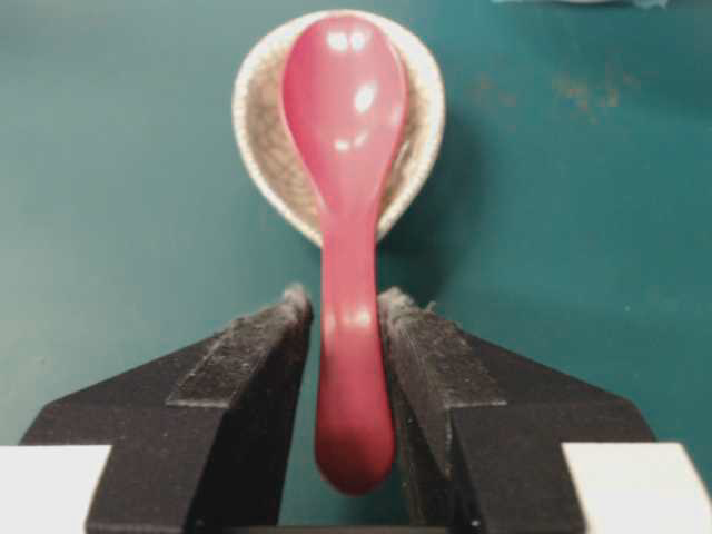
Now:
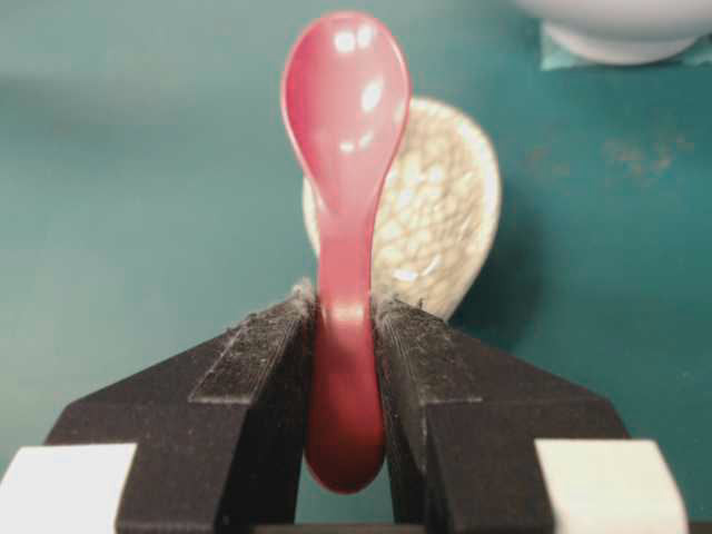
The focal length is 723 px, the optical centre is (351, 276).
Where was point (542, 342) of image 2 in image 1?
[478, 271]
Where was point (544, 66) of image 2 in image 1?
[495, 1]
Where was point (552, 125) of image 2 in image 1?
[500, 56]
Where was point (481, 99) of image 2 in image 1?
[429, 24]
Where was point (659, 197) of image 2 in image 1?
[603, 135]
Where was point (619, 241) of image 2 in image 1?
[561, 176]
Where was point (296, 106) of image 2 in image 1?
moved
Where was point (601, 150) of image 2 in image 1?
[548, 85]
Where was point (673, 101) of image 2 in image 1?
[623, 42]
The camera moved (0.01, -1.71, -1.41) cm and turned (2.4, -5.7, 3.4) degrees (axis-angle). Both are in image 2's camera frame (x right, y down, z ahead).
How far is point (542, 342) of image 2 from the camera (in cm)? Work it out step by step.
Match in image 1: (478, 271)
Lens distortion: small
Corrected for the turn = (478, 271) rotated by (-2.4, 5.7, -3.4) degrees = (554, 292)
Disparity in y = 292 - 342 = -50 px
Pixels from centre = 292 - 276 = 16 px
Depth = (focal length * move down - pixels from centre * move ahead) / disparity = (723 * (-1.71) - 16 * (-1.41)) / (-50) = (-1236.33 - (-22.56)) / (-50) = -1213.77 / (-50) = 24.3 cm
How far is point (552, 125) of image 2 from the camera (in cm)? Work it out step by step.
Match in image 1: (500, 56)
Lens distortion: small
Corrected for the turn = (500, 56) rotated by (-2.4, 5.7, -3.4) degrees = (562, 73)
Disparity in y = 73 - 125 = -52 px
Pixels from centre = 73 - 276 = -203 px
Depth = (focal length * move down - pixels from centre * move ahead) / disparity = (723 * (-1.71) - (-203) * (-1.41)) / (-52) = (-1236.33 - 286.23) / (-52) = -1522.56 / (-52) = 29.3 cm
